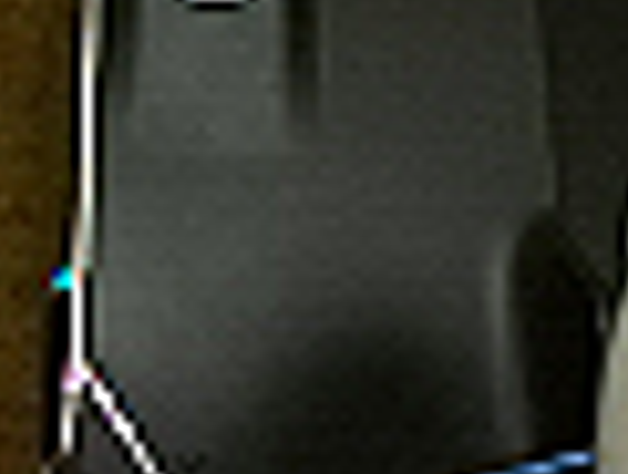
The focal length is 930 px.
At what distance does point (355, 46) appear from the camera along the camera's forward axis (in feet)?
1.517

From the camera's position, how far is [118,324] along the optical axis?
0.424m

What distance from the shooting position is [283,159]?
0.447 m

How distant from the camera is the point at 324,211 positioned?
444 millimetres

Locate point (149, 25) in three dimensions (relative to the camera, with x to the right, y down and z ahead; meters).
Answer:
(-0.075, -0.099, 0.445)

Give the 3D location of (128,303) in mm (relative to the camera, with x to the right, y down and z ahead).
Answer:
(-77, 28, 426)

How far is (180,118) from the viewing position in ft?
1.453

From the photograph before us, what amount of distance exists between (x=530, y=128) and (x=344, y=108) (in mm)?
96

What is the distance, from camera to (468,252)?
448 mm

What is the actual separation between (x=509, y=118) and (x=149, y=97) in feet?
0.574

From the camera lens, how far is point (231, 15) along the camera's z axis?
17.85 inches

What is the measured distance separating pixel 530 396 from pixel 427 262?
0.259 feet

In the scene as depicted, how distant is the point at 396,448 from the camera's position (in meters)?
0.426

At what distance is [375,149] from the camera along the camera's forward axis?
1.488 ft

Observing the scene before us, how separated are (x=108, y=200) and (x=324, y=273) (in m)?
0.100

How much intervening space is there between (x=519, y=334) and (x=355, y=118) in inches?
5.16

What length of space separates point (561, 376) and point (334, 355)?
0.354ft

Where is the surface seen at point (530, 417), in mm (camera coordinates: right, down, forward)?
(101, 84, 435)
